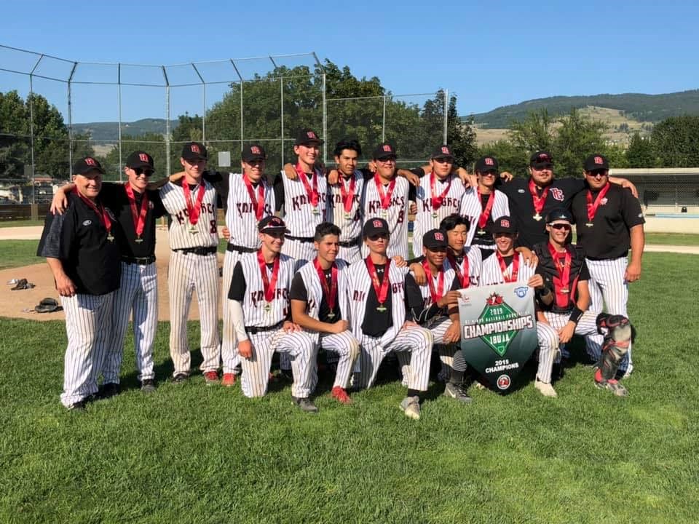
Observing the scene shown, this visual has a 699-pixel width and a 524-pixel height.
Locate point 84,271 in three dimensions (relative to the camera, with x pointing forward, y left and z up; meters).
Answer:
(4.68, 2.06, -0.08)

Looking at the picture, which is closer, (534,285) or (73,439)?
(73,439)

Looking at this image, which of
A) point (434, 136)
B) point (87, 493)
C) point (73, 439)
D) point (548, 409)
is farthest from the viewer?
point (434, 136)

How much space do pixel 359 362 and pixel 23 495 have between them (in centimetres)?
271

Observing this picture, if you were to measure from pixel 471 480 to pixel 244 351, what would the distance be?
218cm

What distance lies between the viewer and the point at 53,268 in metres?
4.50

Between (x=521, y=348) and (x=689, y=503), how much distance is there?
1.92 metres

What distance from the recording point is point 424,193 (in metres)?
6.12

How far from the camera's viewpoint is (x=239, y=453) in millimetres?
4027

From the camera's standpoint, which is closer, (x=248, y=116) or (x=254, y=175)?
(x=254, y=175)

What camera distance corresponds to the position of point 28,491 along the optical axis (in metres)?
3.50

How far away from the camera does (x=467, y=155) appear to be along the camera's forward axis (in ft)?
125

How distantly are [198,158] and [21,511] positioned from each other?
125 inches

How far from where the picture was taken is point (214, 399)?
5.05 meters

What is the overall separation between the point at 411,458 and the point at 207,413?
1.69 m

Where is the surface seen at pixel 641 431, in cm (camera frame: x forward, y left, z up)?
(451, -218, -127)

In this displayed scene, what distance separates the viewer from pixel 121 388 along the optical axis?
5.34 meters

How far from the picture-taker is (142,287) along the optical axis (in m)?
5.22

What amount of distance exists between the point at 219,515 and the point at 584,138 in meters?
51.0

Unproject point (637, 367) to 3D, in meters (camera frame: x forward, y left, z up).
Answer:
(6.20, -2.96, -1.08)

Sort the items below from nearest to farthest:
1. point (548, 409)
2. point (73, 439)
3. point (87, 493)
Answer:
1. point (87, 493)
2. point (73, 439)
3. point (548, 409)

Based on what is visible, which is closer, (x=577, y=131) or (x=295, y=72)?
(x=295, y=72)

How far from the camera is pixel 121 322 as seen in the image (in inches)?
203
